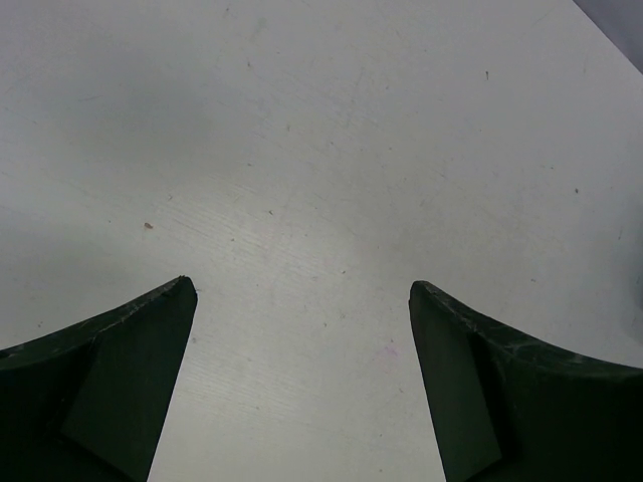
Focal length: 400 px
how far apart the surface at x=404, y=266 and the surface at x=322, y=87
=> 20.0 cm.
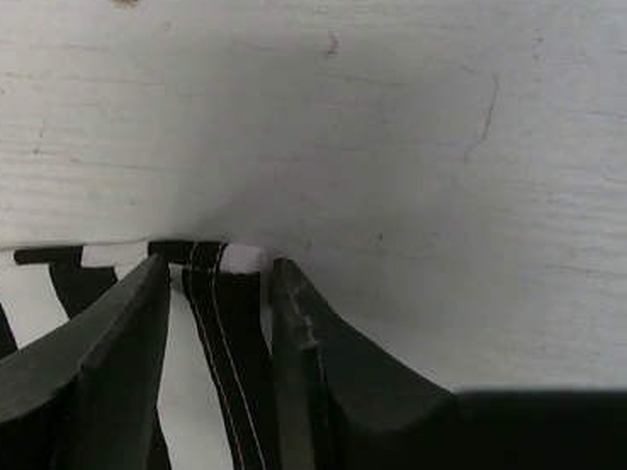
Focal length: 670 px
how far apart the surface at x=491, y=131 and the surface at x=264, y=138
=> 4.5 cm.
